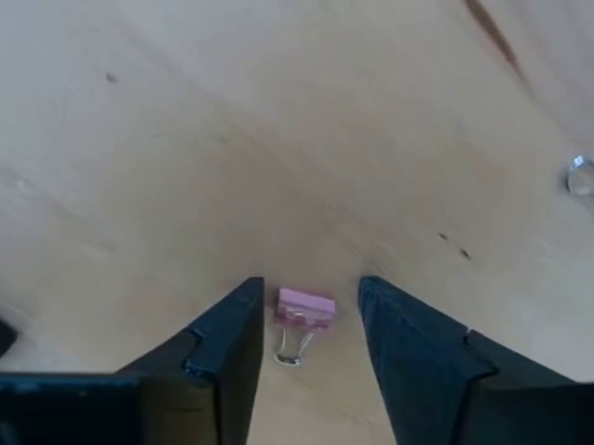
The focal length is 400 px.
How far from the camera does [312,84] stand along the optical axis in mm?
78

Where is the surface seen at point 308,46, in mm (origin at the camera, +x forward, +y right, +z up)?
(75, 2, 33)

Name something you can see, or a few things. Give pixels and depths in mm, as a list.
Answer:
- small pink binder clip [302, 317]: 98 mm

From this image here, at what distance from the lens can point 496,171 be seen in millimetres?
85

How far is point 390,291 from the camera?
9.4cm

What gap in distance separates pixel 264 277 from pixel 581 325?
78 mm

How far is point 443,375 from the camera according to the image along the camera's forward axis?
6.6 centimetres

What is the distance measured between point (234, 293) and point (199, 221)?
1.8cm

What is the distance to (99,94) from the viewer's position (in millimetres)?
78

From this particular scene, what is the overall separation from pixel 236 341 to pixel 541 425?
0.144ft

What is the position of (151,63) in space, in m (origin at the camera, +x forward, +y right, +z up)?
(0.076, -0.028, 0.031)

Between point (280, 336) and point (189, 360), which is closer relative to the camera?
point (189, 360)

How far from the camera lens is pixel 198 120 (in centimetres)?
8.0

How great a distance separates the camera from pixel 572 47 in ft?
0.249

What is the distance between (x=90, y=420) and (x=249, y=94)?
0.062 m

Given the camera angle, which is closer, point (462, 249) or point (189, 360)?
point (189, 360)

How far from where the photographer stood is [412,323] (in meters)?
0.078
